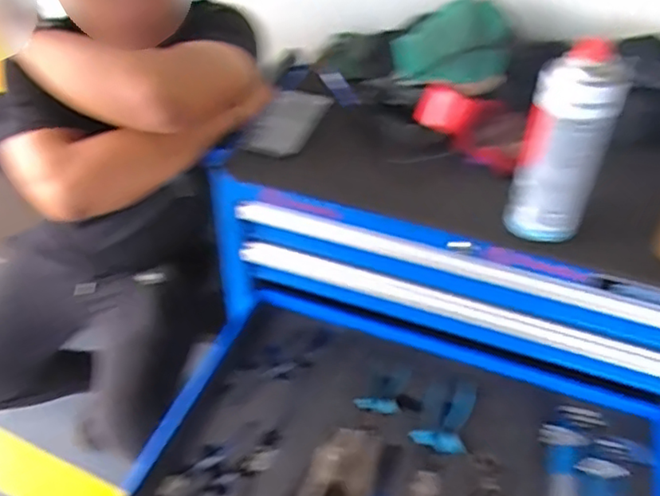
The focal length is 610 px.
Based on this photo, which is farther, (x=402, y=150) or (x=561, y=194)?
(x=402, y=150)

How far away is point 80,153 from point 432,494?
2.065ft

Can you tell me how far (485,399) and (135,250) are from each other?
68.3 cm

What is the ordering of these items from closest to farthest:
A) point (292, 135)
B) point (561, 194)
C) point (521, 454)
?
point (561, 194) < point (521, 454) < point (292, 135)

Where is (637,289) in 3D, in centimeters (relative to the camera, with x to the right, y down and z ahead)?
(34.7, 4.6, 70.5)

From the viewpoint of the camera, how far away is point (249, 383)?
84.5cm

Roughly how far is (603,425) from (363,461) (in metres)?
0.66

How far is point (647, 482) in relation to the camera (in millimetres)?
757

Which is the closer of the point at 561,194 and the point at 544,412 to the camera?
the point at 561,194

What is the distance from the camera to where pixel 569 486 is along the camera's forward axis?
75.4 centimetres

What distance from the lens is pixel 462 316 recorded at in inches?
33.55

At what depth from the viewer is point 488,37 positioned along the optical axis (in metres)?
0.92

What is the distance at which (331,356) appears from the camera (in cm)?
88.2

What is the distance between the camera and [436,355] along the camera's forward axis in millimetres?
885

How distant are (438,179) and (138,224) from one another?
56.0 centimetres

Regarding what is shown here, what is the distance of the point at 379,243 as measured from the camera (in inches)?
31.52

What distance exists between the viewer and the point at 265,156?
0.84m

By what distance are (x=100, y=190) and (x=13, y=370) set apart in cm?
64.9

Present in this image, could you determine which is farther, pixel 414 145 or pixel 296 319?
pixel 296 319

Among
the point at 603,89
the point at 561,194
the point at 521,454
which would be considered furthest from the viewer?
the point at 521,454

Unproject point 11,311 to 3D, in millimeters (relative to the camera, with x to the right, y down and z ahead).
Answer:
(-668, 133, 1273)

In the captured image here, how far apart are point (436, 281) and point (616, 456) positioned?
307 millimetres

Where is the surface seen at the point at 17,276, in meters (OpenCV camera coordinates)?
(-0.640, 0.058, 1.241)
